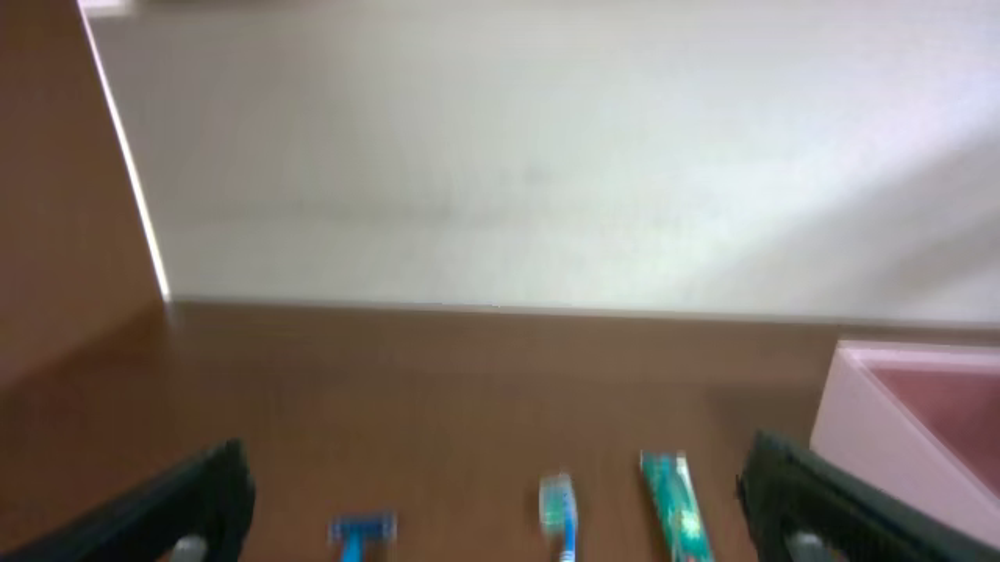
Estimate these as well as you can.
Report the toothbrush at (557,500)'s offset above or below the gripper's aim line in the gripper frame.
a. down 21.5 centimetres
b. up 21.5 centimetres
a
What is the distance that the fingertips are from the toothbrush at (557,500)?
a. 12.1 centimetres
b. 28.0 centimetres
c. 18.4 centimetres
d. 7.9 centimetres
b
